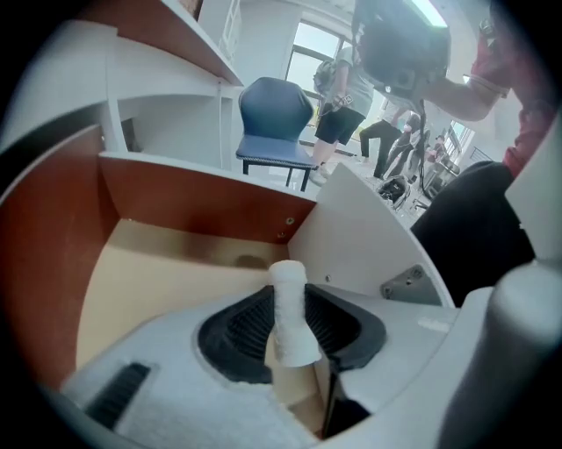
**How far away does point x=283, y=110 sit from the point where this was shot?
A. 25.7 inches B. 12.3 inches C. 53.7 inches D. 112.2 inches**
A. 25.7 inches

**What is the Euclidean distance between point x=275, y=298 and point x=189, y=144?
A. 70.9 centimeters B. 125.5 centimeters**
A. 70.9 centimeters

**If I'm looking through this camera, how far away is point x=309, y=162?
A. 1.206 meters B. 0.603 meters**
B. 0.603 meters

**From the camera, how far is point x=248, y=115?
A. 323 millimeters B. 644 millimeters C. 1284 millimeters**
B. 644 millimeters

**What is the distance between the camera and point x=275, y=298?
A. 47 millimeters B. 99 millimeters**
B. 99 millimeters

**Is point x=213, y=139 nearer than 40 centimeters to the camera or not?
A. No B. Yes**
A. No

